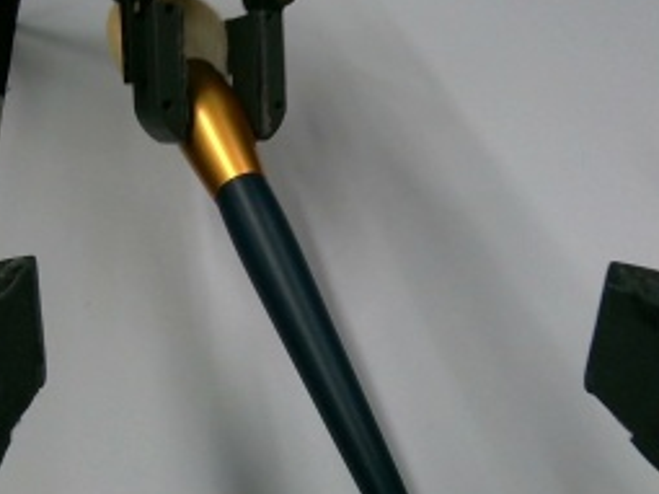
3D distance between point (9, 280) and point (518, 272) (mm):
206
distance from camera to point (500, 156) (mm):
290
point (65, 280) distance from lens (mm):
217
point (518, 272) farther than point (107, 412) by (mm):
57
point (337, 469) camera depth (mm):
180
